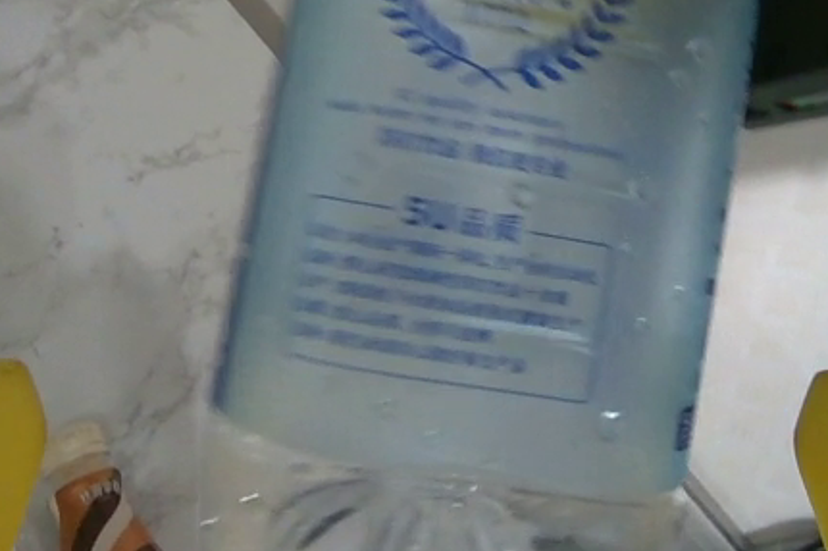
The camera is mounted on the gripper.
Question: Along the viewing direction, how far away is the blue-labelled bottle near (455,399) in cm? Round it.
Answer: About 8 centimeters.

